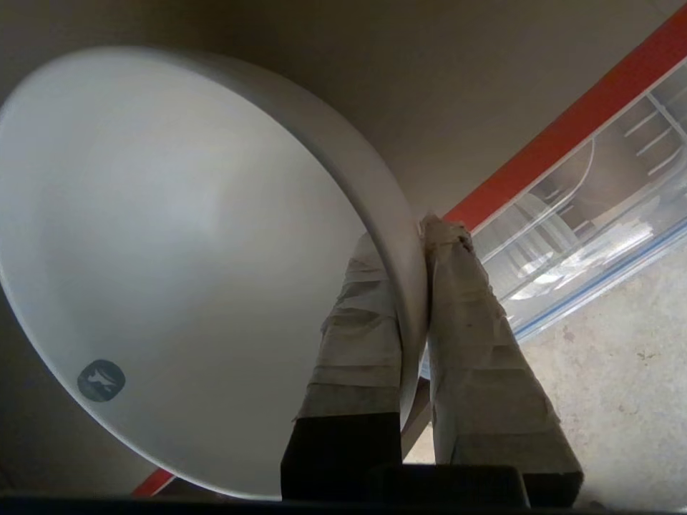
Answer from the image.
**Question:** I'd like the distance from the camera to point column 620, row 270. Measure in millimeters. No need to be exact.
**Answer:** 289 millimetres

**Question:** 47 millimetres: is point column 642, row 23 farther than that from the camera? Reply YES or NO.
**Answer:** YES

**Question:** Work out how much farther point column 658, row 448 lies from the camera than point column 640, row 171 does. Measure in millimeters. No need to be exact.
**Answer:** 294 millimetres

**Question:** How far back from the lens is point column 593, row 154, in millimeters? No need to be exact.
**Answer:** 291 millimetres

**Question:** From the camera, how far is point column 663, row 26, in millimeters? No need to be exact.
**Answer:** 101 millimetres

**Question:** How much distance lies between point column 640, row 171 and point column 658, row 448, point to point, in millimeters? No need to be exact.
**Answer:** 478 millimetres

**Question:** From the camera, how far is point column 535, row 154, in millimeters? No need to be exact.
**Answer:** 126 millimetres

